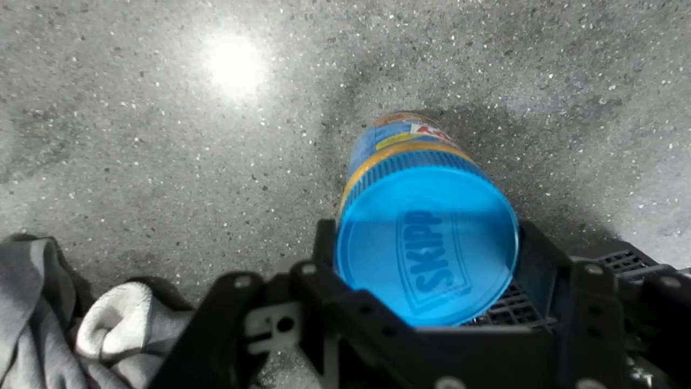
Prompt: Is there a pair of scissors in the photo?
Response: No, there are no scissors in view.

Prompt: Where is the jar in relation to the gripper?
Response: The jar is between the black jaws of the gripper.

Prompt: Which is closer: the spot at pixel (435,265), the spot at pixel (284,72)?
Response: the spot at pixel (435,265)

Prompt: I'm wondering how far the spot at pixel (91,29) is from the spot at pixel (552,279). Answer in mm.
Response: 303mm

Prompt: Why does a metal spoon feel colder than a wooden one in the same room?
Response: Metal conducts heat away from your hand faster than wood does.

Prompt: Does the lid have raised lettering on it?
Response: Yes, it does.

